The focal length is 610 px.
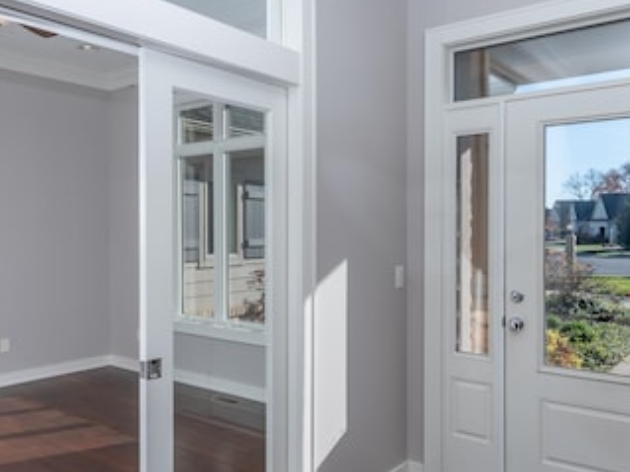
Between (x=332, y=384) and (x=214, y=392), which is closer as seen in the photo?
(x=214, y=392)

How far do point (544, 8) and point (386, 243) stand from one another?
1.40 meters

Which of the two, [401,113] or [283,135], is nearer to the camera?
[283,135]

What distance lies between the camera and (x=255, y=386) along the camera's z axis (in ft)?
8.58

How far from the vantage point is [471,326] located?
333 centimetres

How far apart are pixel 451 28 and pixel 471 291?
1425mm

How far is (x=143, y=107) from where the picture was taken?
213cm

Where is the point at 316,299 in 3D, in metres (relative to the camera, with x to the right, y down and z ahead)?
(0.01, 0.30, 2.83)

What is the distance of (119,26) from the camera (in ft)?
6.52

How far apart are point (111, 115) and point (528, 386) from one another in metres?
5.05

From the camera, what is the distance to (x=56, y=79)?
19.6 ft

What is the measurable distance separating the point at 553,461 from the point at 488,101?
1.87 m

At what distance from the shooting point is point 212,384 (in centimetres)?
241

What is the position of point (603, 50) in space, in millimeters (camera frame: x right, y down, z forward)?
(1390, -890, 3010)

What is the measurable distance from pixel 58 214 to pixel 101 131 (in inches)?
39.6

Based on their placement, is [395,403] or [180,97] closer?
[180,97]

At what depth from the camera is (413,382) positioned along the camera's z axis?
3495 millimetres

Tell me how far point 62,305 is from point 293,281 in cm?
413

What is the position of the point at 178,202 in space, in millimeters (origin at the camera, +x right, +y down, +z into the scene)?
(-502, -119, 2238)

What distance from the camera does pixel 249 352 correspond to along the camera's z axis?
2598 mm

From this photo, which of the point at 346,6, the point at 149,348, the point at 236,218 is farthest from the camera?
the point at 346,6

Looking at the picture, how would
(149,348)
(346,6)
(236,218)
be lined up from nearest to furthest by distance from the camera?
(149,348)
(236,218)
(346,6)

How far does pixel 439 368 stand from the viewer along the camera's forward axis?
338 cm
